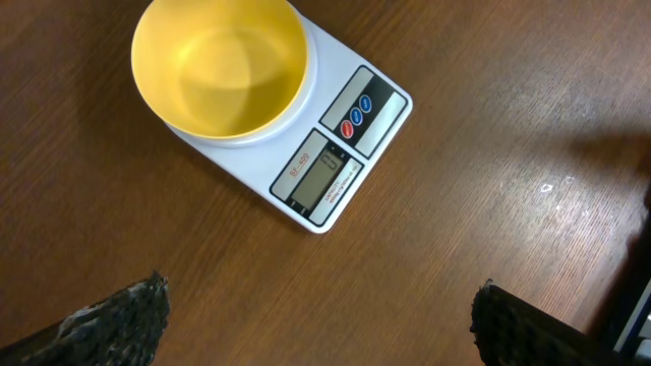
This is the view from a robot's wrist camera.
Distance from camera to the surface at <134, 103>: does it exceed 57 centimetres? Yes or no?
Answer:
no
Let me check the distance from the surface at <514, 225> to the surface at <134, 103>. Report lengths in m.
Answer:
0.372
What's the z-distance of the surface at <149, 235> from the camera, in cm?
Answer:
28.7
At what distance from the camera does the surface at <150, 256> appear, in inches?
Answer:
11.2
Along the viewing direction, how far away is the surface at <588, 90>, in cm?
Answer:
33.3
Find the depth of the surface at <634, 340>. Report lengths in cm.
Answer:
28.2
